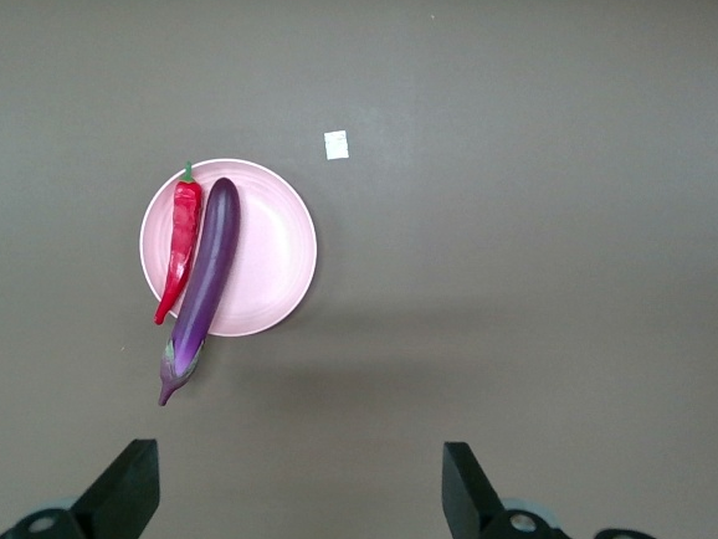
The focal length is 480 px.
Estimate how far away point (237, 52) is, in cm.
53.2
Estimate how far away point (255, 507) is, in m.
0.596
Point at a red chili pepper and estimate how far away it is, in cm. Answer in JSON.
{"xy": [186, 190], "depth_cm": 51.6}
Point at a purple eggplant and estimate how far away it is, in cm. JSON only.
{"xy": [222, 209], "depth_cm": 50.1}
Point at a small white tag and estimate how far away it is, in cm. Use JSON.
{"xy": [336, 140], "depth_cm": 54.0}
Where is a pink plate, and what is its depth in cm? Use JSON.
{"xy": [272, 271], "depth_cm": 55.3}
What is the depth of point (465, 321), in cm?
56.0
